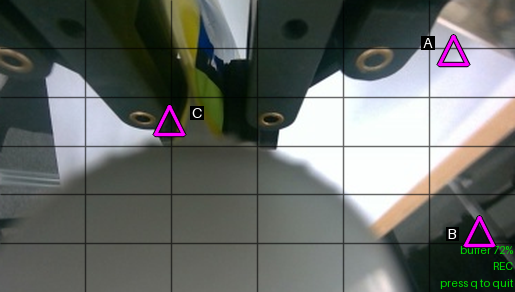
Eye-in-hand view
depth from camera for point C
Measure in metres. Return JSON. {"estimate_m": 0.08}
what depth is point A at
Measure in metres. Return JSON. {"estimate_m": 0.32}
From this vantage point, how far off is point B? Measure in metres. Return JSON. {"estimate_m": 2.10}
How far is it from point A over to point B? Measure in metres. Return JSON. {"estimate_m": 2.32}
